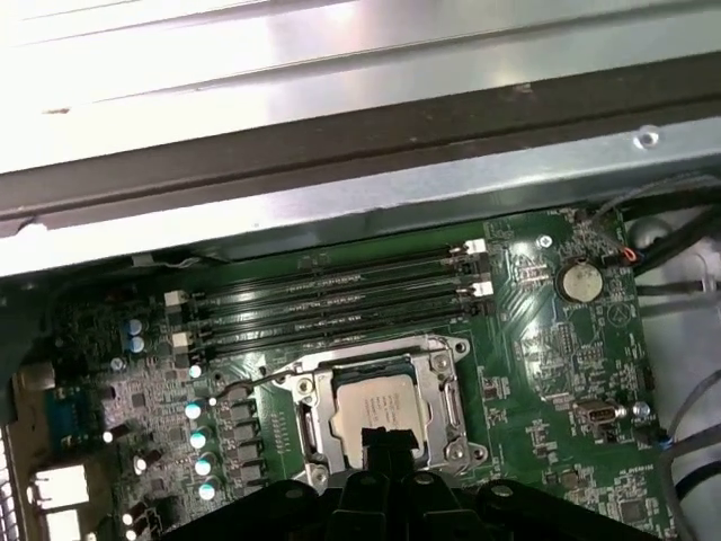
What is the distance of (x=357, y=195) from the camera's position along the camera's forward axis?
8.2 cm

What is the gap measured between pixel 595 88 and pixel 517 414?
0.615ft

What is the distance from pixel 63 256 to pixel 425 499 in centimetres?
9.3

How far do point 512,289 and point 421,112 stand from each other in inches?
6.65

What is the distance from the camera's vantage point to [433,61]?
0.252 meters

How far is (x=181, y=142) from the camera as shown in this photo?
0.080 meters

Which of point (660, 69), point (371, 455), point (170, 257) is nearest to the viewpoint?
point (660, 69)

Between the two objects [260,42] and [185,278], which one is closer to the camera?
[185,278]

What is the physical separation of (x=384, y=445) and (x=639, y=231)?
0.198 meters

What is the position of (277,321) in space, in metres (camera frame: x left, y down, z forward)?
(0.042, 0.023, 0.229)

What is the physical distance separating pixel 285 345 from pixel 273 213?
15.6cm

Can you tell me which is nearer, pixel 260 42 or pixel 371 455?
pixel 371 455

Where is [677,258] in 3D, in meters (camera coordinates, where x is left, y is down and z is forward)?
(-0.179, -0.010, 0.248)

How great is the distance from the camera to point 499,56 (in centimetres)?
25.0

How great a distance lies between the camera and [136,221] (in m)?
0.082

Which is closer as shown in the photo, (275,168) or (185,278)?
(275,168)

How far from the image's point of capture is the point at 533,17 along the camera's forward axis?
249mm

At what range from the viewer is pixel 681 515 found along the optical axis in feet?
0.729

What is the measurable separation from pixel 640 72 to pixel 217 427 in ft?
0.741

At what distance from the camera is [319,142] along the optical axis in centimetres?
8.0

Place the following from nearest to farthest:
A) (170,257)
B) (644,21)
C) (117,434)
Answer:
(170,257)
(117,434)
(644,21)

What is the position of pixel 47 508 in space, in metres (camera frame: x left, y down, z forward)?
(0.142, 0.106, 0.200)

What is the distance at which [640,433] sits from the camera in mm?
225
